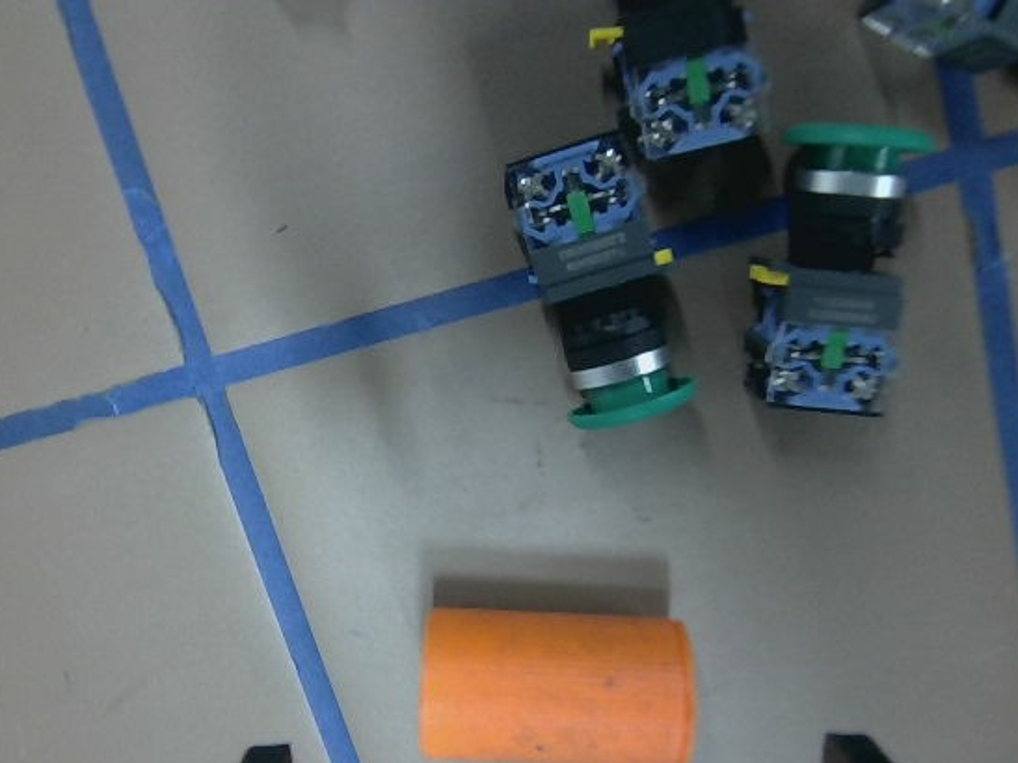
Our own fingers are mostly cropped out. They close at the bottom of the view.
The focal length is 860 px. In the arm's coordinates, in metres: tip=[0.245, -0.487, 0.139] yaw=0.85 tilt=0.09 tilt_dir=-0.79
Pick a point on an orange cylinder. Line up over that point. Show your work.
Orange cylinder: pixel (579, 689)
Where the gripper would land: (525, 545)
Gap right in the image ≈ 0.014 m
Gap up in the image ≈ -0.031 m
Image right, in the arm's axes = (cos(yaw), sin(yaw)) = (cos(0.85), sin(0.85)) = (0.660, 0.751)
Image up, in the arm's axes = (-sin(yaw), cos(yaw)) = (-0.751, 0.660)
Move = gap right × image right + gap up × image up = 0.014 × (0.660, 0.751) + (-0.031) × (-0.751, 0.660) = (0.033, -0.010) m
Target = tip + move = (0.245, -0.487) + (0.033, -0.010) = (0.278, -0.497) m
Length of the move = √(0.033² + (-0.010)²) = 0.034 m
Lined up already (within 0.02 m)? 0.034 ≥ 0.02, so no
